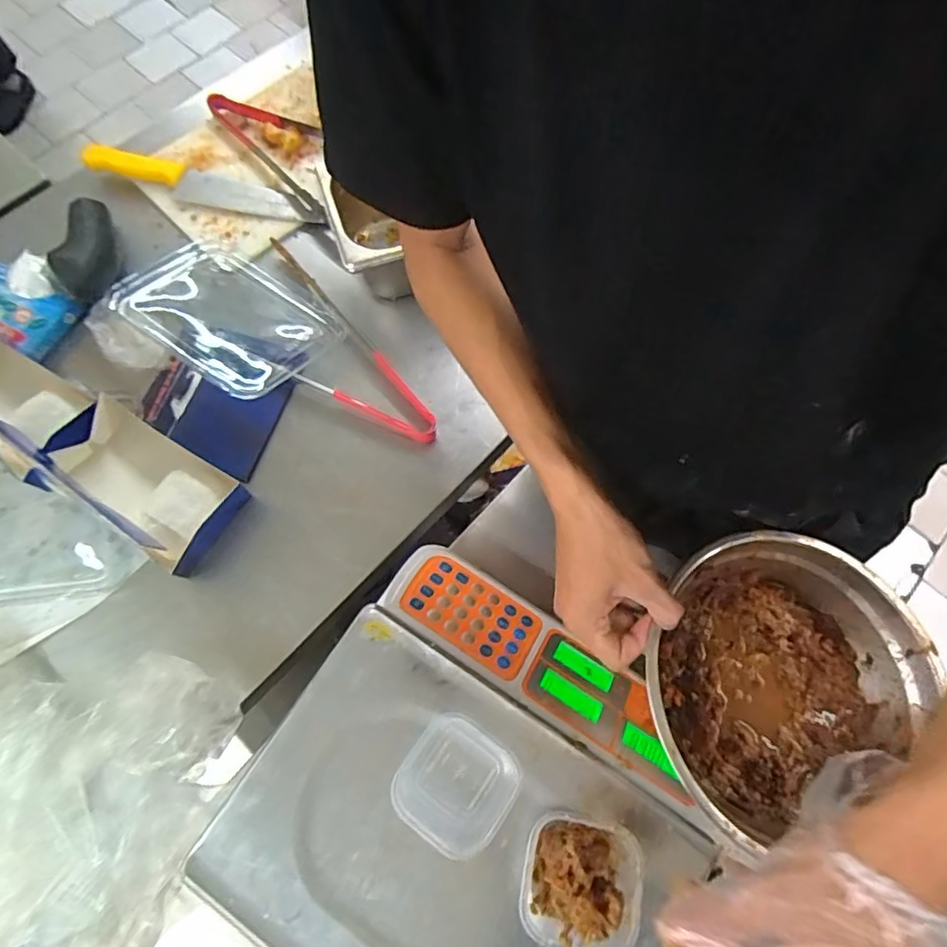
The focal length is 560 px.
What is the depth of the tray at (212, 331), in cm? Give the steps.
Opposite edges: (108, 302), (343, 334)
Real size ≈ 28.1 cm
Size in pixels = √((343 − 108)² + (334 − 302)²) = 237 px
Depth = focal length × real size / size in pixels = 560 × 28.1 / 237 = 66.4 cm
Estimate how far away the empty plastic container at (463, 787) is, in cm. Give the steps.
Opposite edges: (492, 738), (420, 837)
Real size ≈ 9.0 cm
Size in pixels = √((492 − 420)² + (837 − 738)²) = 122 px
Depth = focal length × real size / size in pixels = 560 × 9.0 / 122 = 41.3 cm
